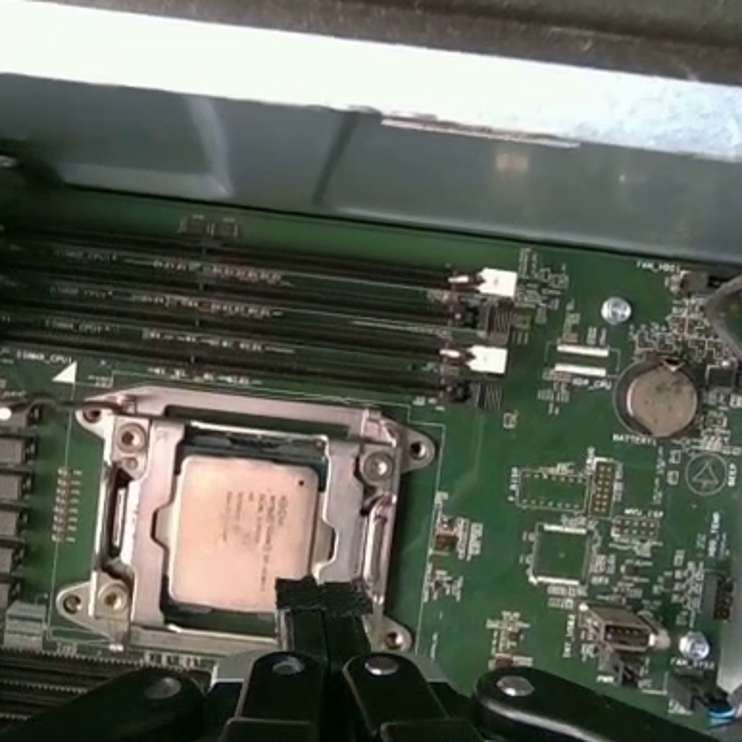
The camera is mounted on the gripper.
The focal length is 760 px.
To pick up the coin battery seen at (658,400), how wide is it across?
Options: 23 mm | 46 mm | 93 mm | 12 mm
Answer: 23 mm
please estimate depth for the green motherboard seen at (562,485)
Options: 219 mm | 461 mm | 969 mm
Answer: 219 mm
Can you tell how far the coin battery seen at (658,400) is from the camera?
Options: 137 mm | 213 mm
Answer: 213 mm
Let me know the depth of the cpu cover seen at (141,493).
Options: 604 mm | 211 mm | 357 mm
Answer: 211 mm
